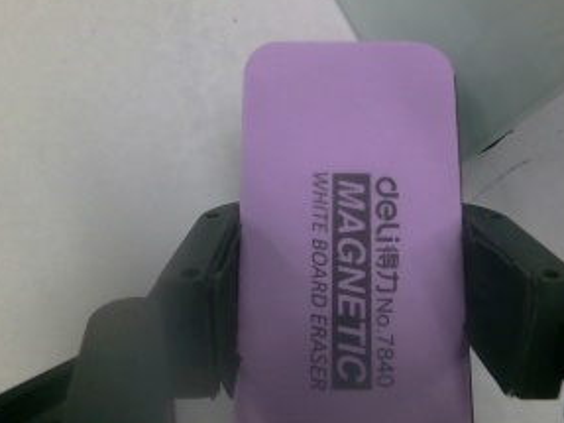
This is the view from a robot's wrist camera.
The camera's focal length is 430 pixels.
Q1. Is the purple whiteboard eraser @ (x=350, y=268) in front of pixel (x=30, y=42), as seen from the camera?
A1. yes

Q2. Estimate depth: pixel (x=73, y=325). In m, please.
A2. 0.132m

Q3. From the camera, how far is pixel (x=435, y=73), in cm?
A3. 9.0cm

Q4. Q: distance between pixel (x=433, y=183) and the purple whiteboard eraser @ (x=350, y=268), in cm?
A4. 2.5cm

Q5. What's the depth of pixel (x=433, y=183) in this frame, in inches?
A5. 3.5in

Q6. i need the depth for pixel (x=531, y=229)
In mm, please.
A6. 129mm

